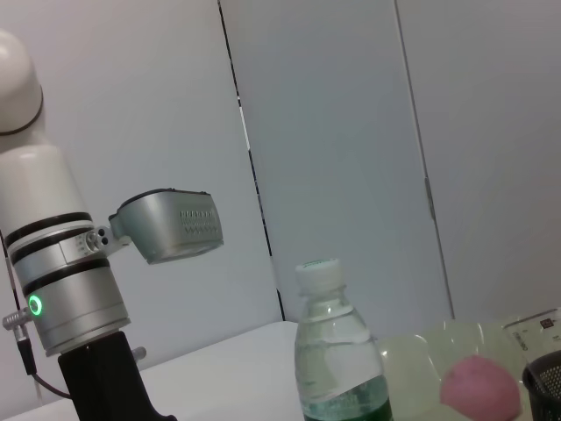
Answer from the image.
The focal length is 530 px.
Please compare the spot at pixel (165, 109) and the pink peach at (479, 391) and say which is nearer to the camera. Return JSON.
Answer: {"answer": "pink peach at (479, 391)"}
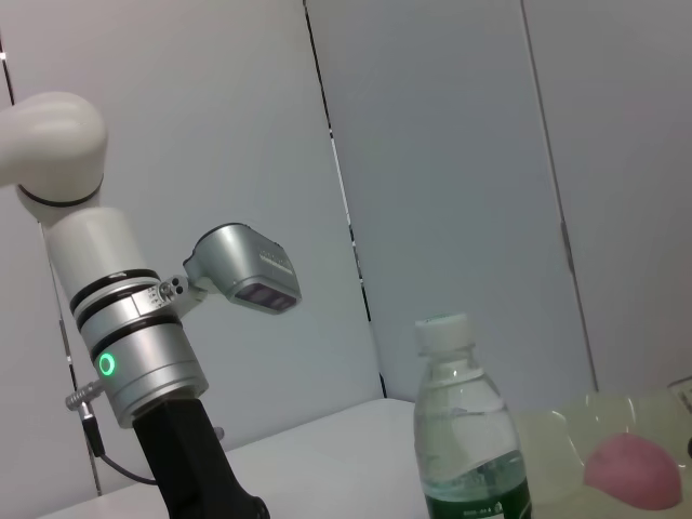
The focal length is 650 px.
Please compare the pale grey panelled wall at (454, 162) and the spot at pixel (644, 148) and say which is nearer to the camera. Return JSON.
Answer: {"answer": "spot at pixel (644, 148)"}
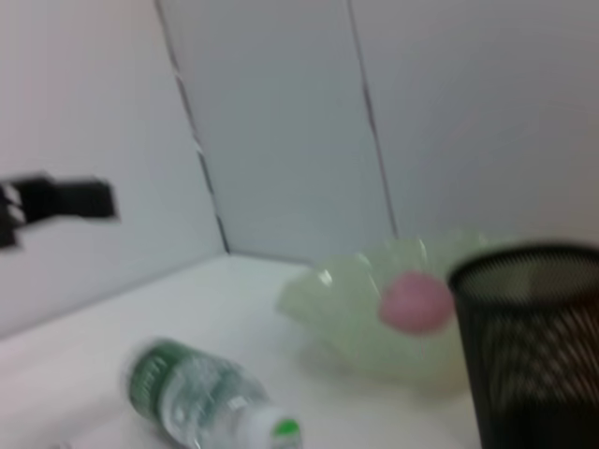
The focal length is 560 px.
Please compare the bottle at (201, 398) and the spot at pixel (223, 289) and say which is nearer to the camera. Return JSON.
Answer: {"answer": "bottle at (201, 398)"}
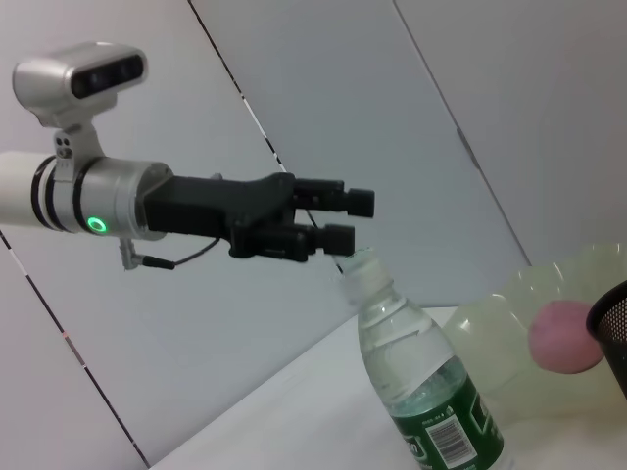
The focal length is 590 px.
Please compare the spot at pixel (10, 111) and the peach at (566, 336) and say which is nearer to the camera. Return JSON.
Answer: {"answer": "peach at (566, 336)"}
